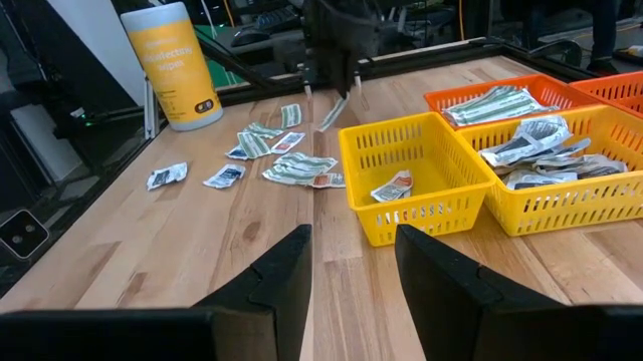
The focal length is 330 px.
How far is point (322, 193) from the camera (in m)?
0.378
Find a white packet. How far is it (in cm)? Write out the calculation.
Pixel: (171, 174)
Endpoints: (147, 182), (187, 169)
Span in pixels = sqrt((187 - 147)^2 + (182 - 169)^2) = 42 px
True span: about 5.8 cm
Depth = focal length * true span / span in pixels = 330 * 5.8 / 42 = 45.6 cm
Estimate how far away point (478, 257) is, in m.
0.262
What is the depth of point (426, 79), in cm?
63.5
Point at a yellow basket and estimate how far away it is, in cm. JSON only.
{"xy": [414, 143], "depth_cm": 38.0}
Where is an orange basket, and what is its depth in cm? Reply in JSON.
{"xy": [550, 90], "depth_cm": 39.0}
